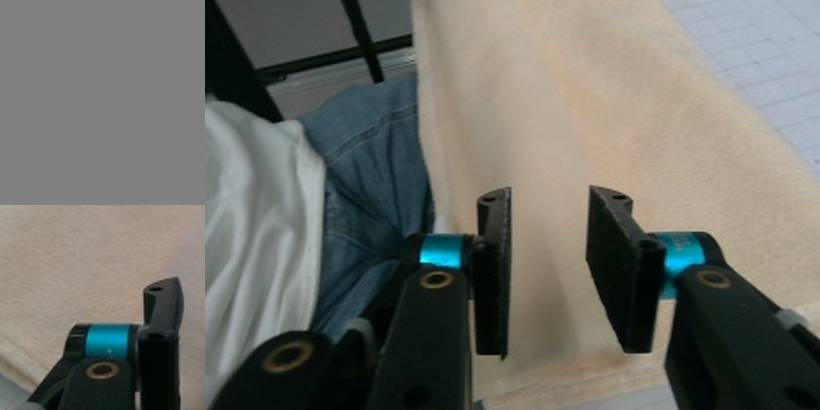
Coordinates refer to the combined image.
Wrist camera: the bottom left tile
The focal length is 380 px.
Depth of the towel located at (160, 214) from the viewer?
8.3 inches.

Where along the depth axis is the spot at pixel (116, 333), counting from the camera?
3.4 inches.

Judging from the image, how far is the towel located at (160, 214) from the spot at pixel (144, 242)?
0.8 inches.

